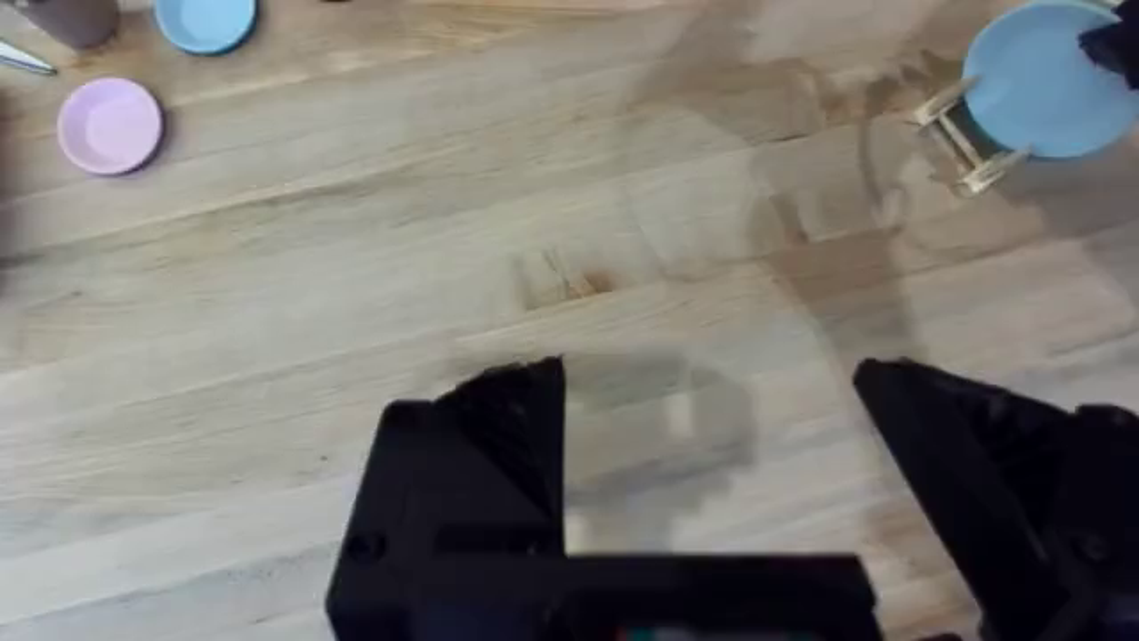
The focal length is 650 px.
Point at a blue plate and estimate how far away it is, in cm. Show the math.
Position in the image: (207, 25)
Edges: (161, 27), (251, 27)
Apparent size = 251 − 161 = 90 px
Physical size ≈ 7.4 cm
Distance from the camera = focal length × physical size ÷ apparent size = 650 × 7.4 ÷ 90 = 53.4 cm
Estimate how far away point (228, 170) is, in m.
0.525
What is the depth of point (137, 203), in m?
0.520
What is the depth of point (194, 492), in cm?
49.5
